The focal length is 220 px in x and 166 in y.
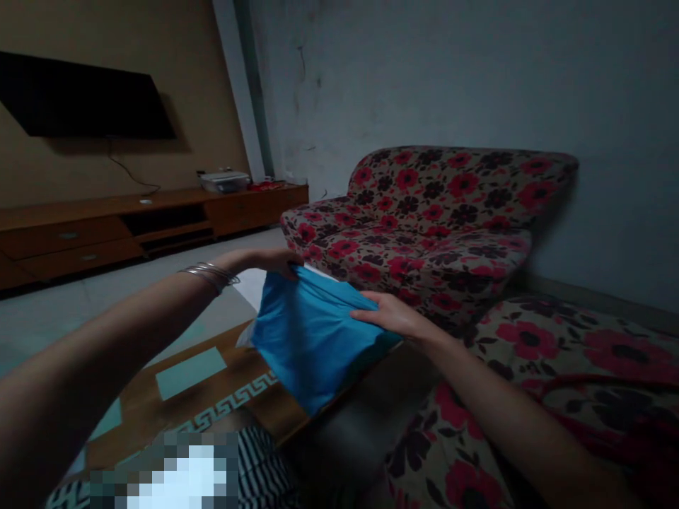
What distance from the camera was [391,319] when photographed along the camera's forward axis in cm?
29.4

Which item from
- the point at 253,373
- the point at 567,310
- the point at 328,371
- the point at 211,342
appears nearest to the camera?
the point at 328,371

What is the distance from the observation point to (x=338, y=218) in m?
1.327

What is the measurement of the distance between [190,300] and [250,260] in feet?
0.354

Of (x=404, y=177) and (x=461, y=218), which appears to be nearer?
(x=461, y=218)

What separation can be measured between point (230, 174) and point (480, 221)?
6.871 feet

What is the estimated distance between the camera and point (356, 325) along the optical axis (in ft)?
1.058

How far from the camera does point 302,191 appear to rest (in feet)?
7.474

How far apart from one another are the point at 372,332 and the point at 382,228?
43.04 inches

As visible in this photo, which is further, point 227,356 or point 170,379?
point 227,356

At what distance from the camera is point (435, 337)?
10.51 inches

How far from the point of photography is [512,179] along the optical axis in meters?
1.026

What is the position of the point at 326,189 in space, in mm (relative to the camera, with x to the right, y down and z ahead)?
(-122, -795, 2065)

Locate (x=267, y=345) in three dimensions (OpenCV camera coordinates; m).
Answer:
(-0.155, 0.259, 0.459)

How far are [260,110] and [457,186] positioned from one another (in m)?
1.979

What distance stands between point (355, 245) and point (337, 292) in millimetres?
764

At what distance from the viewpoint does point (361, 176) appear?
1474mm

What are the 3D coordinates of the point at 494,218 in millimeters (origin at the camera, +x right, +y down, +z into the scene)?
(729, -223, 1073)

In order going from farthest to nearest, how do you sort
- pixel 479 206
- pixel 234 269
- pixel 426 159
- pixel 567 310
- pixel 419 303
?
pixel 426 159, pixel 479 206, pixel 419 303, pixel 567 310, pixel 234 269

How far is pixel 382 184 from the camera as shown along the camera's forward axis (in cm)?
141.6

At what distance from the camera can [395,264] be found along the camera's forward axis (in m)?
0.948

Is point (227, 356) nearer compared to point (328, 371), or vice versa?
point (328, 371)

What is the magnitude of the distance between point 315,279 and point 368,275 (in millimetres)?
681
